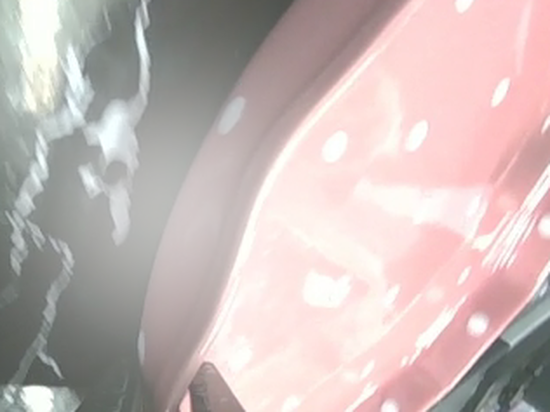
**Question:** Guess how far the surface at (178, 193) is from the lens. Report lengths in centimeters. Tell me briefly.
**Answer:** 12.6 centimetres from the camera.

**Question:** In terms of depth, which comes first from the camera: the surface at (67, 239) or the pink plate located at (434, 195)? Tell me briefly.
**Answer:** The surface at (67, 239).

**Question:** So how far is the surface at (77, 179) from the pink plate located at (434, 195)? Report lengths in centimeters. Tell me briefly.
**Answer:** Roughly 11.4 centimetres in a straight line.

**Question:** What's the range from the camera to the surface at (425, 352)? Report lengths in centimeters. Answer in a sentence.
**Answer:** That's 25.7 centimetres.

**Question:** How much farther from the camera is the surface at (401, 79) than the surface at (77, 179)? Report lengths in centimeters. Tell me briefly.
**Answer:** About 4.3 centimetres further away.

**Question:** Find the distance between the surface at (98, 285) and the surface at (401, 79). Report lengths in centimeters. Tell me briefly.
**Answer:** Just about 7.5 centimetres.

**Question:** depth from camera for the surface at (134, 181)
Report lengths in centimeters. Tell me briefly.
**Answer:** 11.5 centimetres or so.

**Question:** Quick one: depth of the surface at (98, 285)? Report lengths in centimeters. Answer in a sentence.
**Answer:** I'd say 12.2 centimetres.

